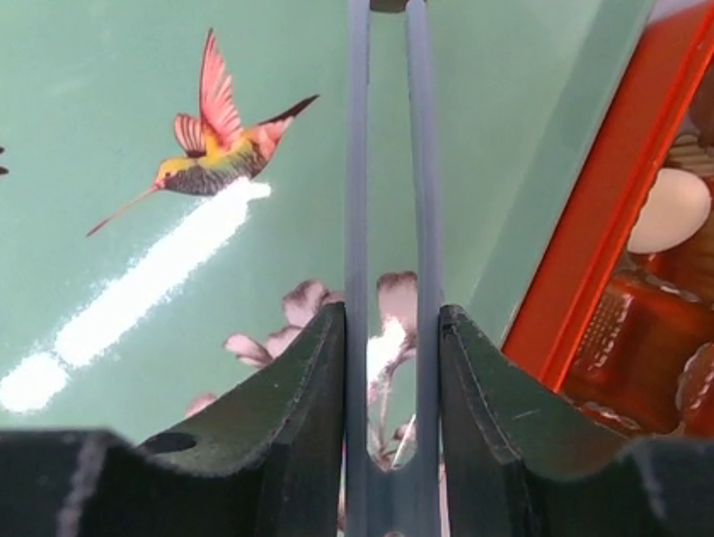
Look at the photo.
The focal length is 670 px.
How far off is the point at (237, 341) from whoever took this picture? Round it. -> 23 centimeters
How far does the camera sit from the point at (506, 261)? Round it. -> 22 centimeters
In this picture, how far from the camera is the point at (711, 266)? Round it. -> 21 centimeters
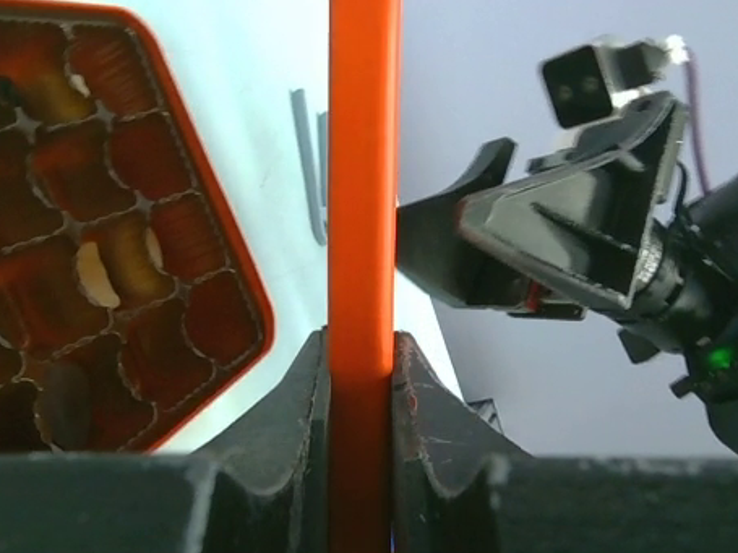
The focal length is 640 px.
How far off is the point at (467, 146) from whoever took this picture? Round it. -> 73 centimeters
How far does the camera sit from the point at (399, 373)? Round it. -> 11 centimeters
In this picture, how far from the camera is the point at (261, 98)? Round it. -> 51 centimeters
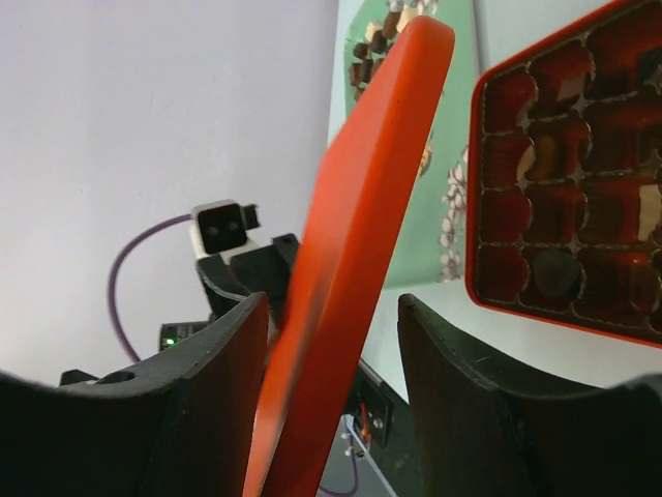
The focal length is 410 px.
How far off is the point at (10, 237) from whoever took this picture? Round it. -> 68 centimeters
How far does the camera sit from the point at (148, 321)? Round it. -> 79 centimeters
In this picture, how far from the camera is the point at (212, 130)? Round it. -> 77 centimeters
